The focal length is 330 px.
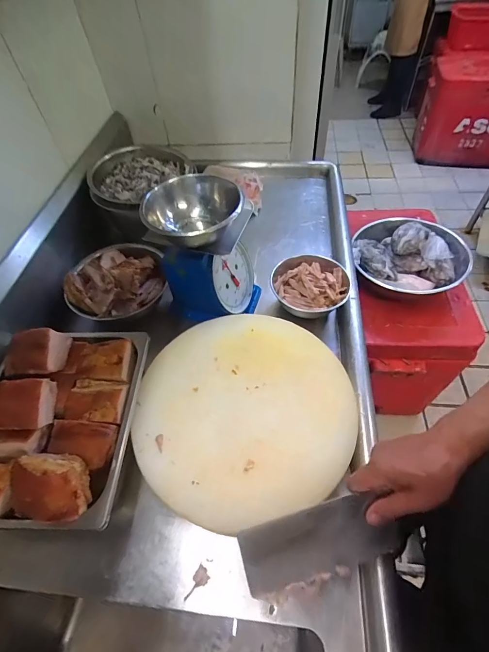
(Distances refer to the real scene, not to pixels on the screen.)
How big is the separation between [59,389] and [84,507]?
0.676ft

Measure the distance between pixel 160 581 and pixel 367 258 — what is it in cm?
97.0

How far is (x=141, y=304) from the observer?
74.3 centimetres

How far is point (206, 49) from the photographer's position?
877 millimetres

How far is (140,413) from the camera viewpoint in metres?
0.54

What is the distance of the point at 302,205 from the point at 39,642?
1.28 metres

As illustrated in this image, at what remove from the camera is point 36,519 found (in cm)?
43.6

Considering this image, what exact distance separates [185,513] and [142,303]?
452 millimetres

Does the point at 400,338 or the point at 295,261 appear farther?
the point at 400,338

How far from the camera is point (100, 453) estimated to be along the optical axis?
0.50 metres

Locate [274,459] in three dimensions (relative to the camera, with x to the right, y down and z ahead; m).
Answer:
(0.045, 0.198, 0.489)

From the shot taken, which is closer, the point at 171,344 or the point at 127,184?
the point at 171,344

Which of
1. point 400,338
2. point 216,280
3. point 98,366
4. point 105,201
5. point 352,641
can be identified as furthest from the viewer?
point 400,338

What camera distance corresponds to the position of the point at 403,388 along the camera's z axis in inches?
47.92

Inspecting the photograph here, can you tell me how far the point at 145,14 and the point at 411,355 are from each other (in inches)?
45.91

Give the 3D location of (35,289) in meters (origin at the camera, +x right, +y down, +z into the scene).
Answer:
(-0.530, -0.093, 0.836)

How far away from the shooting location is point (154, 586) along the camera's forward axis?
47.1 cm

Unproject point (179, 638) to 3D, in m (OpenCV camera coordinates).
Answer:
(-0.137, 0.662, 0.697)

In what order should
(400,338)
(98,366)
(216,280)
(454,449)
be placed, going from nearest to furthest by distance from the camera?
(454,449), (98,366), (216,280), (400,338)

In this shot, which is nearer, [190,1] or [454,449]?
[454,449]

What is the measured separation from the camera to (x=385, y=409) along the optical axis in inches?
54.29

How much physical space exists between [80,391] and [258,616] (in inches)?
16.50

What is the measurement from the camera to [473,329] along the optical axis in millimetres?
1013
